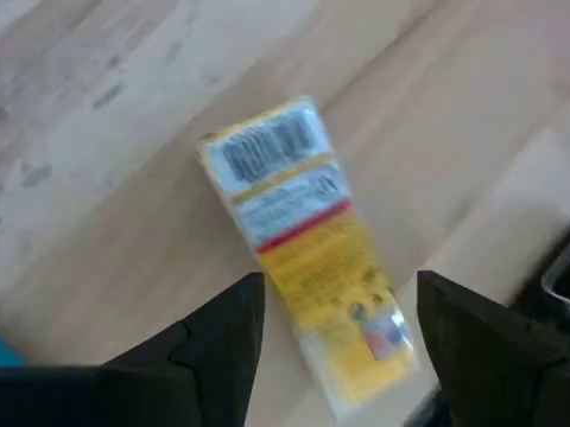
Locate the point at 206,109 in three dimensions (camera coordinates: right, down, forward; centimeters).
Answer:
(-2.5, -3.4, 12.6)

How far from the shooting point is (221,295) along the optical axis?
8.9 cm

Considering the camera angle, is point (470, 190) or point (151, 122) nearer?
point (151, 122)

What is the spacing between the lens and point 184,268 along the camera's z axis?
128 millimetres

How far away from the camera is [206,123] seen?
0.414 feet

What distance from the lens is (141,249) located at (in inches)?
4.89

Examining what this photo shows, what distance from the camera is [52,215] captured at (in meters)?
0.12

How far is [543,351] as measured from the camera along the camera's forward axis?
0.06 metres

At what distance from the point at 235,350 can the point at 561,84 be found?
0.18m

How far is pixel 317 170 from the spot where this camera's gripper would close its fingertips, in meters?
0.03

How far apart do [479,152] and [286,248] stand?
9.9 centimetres

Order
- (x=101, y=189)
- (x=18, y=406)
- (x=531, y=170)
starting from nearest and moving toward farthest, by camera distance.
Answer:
(x=18, y=406)
(x=101, y=189)
(x=531, y=170)

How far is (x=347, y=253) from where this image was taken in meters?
0.12

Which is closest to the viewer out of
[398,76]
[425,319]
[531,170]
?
[425,319]

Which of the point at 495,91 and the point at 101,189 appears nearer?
the point at 101,189

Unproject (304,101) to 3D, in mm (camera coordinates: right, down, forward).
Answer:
(6, -33, 114)

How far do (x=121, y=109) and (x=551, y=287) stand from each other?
0.17 metres

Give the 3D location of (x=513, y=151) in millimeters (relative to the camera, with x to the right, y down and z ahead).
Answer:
(101, -27, 164)

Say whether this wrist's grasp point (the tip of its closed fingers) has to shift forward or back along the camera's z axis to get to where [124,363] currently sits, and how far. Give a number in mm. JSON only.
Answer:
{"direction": "back", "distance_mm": 50}

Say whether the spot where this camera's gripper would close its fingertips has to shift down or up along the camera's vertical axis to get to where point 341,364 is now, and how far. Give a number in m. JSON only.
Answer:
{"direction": "down", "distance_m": 0.030}

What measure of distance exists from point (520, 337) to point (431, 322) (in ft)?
0.10

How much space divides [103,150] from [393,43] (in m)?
0.11

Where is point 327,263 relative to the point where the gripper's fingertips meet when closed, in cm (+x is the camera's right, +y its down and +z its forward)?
(-0.2, -0.4, 1.1)

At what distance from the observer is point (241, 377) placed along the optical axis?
0.271 feet

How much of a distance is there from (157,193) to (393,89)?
9.4 centimetres

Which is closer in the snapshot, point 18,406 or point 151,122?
point 18,406

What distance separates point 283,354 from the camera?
0.14 m
